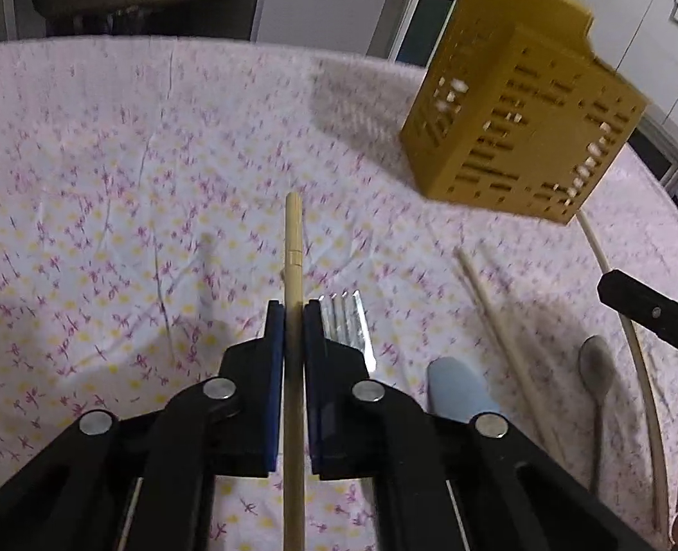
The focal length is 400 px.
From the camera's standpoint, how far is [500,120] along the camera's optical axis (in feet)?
0.69

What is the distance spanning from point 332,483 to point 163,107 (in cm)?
24.1

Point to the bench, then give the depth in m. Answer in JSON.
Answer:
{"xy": [36, 167], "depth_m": 0.169}

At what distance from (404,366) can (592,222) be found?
26.7 centimetres

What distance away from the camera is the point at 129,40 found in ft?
0.89

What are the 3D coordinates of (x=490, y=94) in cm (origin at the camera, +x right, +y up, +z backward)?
(8.9, 9.8, -19.8)

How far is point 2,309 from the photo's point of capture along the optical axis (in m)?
0.13

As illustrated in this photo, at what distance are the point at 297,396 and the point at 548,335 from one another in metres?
0.18

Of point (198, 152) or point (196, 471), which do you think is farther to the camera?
point (198, 152)

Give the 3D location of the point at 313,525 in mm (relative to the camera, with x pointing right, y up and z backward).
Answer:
(-7, -95, -128)

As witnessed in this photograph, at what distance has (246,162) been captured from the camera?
0.725 ft

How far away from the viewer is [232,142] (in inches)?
8.95

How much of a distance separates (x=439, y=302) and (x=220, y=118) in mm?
178

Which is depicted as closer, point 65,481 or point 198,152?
point 65,481

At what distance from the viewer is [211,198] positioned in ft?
0.65

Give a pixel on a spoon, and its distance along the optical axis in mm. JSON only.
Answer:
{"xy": [597, 366], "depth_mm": 217}

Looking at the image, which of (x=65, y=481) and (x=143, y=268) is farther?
(x=143, y=268)

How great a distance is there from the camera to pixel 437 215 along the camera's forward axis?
0.25 m

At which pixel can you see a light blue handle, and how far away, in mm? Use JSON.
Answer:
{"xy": [457, 389], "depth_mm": 179}

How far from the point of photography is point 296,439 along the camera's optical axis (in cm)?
10.1

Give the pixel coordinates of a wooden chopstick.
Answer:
[294,251]

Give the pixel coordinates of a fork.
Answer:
(348, 321)
